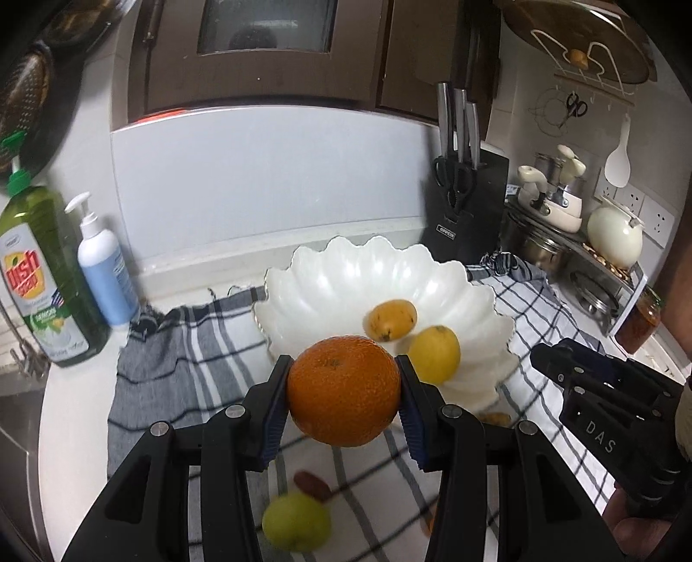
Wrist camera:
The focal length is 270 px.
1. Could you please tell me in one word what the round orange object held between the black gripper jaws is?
Orange
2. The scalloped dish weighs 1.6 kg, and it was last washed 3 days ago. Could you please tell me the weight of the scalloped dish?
The scalloped dish weighs 1.6 kg.
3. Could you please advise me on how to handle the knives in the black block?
Please grasp one knife at a time firmly by its handle and keep clear of the blade as you draw it out.
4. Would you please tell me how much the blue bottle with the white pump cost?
Sorry, the photo can't show that.
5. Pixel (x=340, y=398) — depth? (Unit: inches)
Approximately 3.2 inches.
